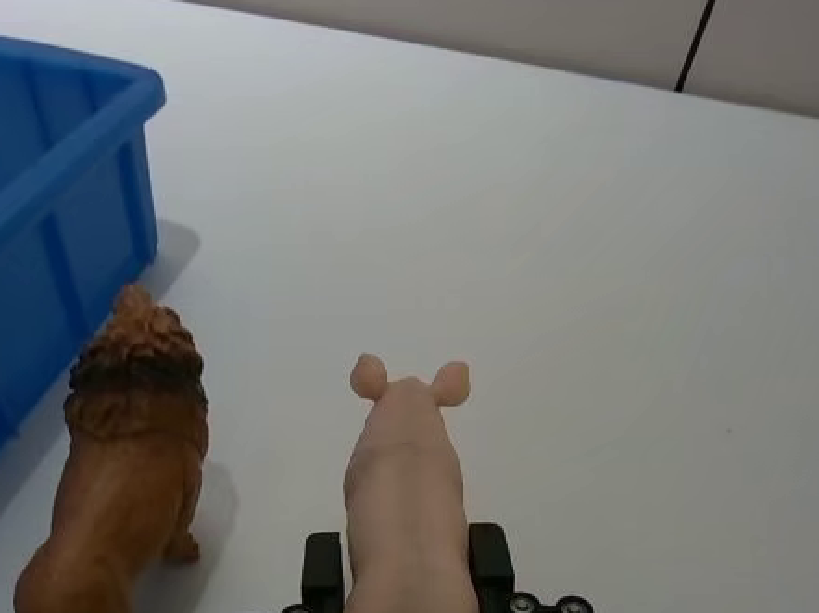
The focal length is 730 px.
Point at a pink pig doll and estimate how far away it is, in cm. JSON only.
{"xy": [404, 497], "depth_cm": 16.3}
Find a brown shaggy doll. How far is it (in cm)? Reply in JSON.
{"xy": [126, 497], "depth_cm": 16.1}
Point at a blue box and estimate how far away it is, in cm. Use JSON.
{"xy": [73, 91], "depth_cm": 26.4}
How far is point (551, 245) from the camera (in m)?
0.335
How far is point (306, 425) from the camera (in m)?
0.246
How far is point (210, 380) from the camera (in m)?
0.257
